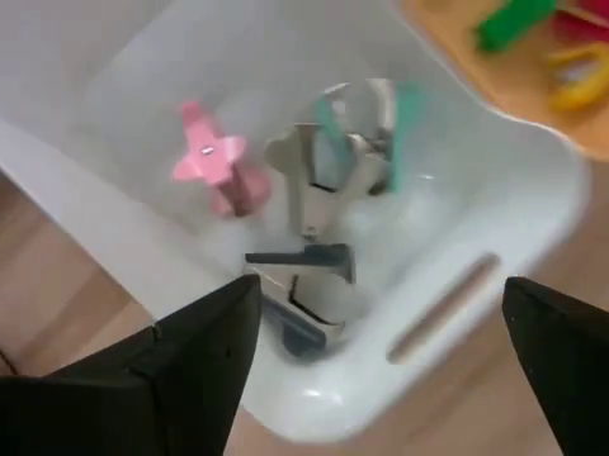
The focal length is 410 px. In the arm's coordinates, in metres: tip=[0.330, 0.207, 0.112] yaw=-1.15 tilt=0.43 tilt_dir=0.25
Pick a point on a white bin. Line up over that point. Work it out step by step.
White bin: pixel (70, 75)
Where the gripper would land: (355, 283)
Gap right in the picture ≈ -0.128 m
Gap up in the picture ≈ 0.093 m
Picture right, in the arm's axes = (cos(yaw), sin(yaw)) = (cos(-1.15), sin(-1.15)) = (0.408, -0.913)
Picture up, in the arm's axes = (-sin(yaw), cos(yaw)) = (0.913, 0.408)
Move = gap right · picture right + gap up · picture up = -0.128 · (0.408, -0.913) + 0.093 · (0.913, 0.408) = (0.033, 0.155) m
Target = tip + move = (0.330, 0.207) + (0.033, 0.155) = (0.363, 0.362) m
Distance to move = √(0.033² + 0.155²) = 0.158 m
Lined up to begin with (within 0.02 m)? 0.158 ≥ 0.02, so no
